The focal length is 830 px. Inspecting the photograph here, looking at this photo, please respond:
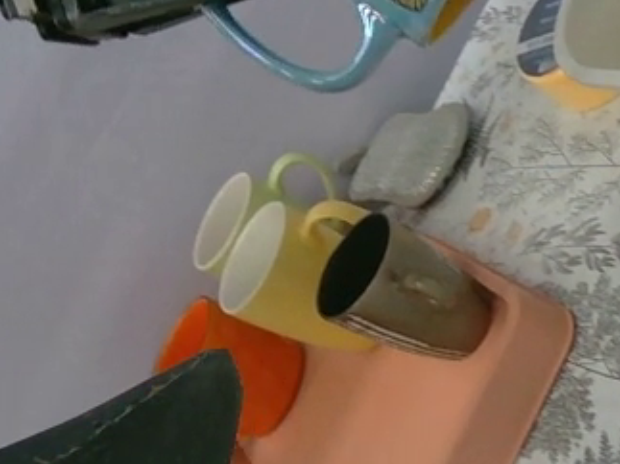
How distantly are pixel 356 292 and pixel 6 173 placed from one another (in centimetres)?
33.0

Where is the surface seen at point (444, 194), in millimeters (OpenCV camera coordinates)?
(104, -29, 633)

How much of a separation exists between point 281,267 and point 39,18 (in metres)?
0.24

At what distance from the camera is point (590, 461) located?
0.39 meters

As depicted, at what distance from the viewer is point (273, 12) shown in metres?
0.72

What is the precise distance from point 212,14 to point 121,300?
1.366 feet

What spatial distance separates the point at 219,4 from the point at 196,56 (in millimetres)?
378

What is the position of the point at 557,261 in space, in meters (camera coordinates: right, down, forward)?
(0.147, 0.018, 0.479)

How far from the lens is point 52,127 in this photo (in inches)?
26.61

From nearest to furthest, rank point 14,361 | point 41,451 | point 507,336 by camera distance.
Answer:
1. point 41,451
2. point 507,336
3. point 14,361

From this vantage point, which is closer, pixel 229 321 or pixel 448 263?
pixel 448 263

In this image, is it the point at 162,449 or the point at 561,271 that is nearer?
the point at 162,449

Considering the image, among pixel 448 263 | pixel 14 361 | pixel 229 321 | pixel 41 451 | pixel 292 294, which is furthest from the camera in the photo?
pixel 14 361

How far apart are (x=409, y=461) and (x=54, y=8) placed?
12.33 inches

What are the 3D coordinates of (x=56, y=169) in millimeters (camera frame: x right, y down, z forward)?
(-187, -46, 682)

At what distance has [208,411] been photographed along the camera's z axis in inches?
5.46

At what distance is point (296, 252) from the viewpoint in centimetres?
53.2

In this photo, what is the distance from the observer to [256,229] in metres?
0.58

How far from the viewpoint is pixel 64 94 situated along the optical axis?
675 millimetres

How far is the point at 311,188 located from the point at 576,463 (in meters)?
0.34

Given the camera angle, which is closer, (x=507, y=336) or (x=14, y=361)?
(x=507, y=336)

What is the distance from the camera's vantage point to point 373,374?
22.59 inches

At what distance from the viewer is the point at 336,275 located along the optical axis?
0.48 m
